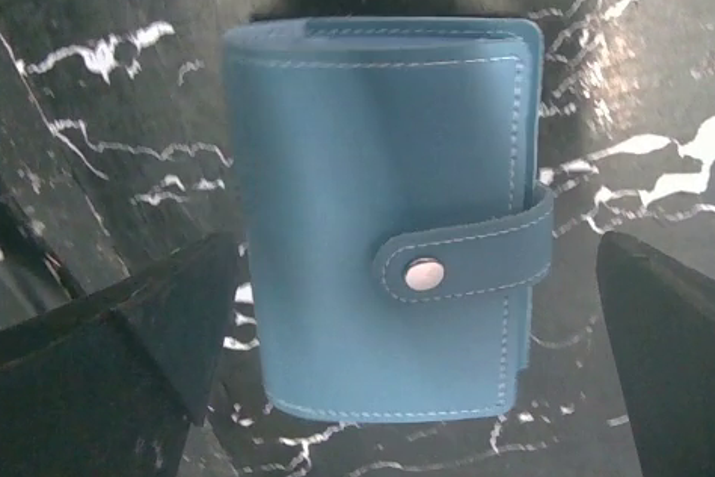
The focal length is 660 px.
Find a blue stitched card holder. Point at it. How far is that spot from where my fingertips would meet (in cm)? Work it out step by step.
Where the fingertips would meet: at (416, 246), depth ≈ 14.9 cm
Blue stitched card holder: at (398, 204), depth ≈ 15.0 cm
Forward = object depth − fingertip depth = 15.0 − 14.9 = 0.1 cm
Right of the fingertips ≈ -0.4 cm
Down from the fingertips ≈ -0.9 cm
Straight-line distance = √(forward² + right² + down²) = √(0.1² + (-0.4)² + (-0.9)²) = 1.0 cm
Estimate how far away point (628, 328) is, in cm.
12.7
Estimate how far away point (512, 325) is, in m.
0.17
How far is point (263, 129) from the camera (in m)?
0.15
